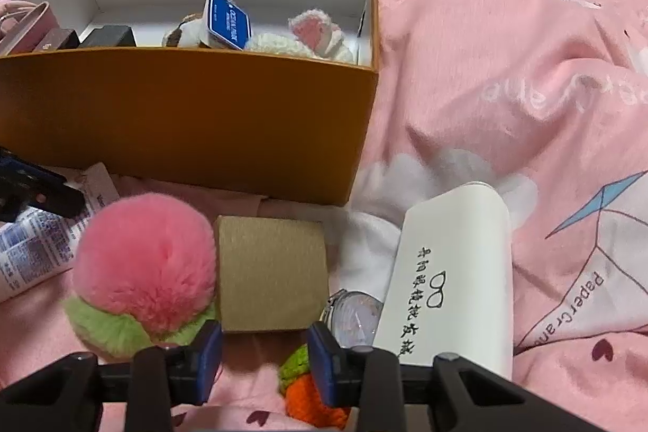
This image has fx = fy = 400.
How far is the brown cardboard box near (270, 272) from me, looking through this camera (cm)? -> It's roughly 20.0 centimetres from the lens.
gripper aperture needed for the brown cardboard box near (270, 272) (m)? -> Around 0.059 metres across.
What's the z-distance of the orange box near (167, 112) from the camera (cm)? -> Maybe 20.2 centimetres.
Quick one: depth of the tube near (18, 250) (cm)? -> I'd say 21.8 centimetres.
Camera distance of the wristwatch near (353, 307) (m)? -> The wristwatch near (353, 307) sits about 0.199 metres away.
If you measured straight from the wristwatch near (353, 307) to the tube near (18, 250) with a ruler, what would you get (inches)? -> Best guess: 8.1 inches.
